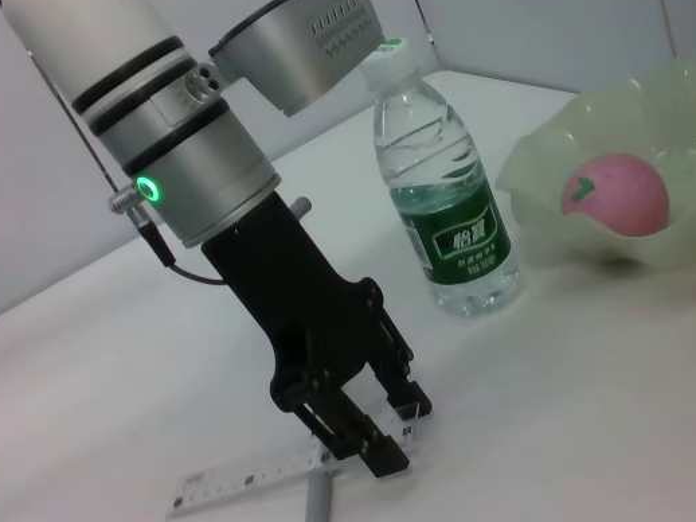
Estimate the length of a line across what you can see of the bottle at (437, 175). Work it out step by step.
True size ~ 5.7 cm
Edge pixels: (391, 195), (478, 159)
Size in the image = sqrt((478 - 391)**2 + (195 - 159)**2) = 94 px
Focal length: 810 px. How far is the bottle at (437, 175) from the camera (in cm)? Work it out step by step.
Distance from the camera = focal length * true size / size in the image = 810 * 5.7 / 94 = 49.1 cm
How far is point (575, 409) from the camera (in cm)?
42.1
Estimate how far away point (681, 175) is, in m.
0.57
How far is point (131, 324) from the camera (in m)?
0.70
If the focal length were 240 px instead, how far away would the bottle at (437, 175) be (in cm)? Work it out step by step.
Distance from the camera = focal length * true size / size in the image = 240 * 5.7 / 94 = 14.6 cm
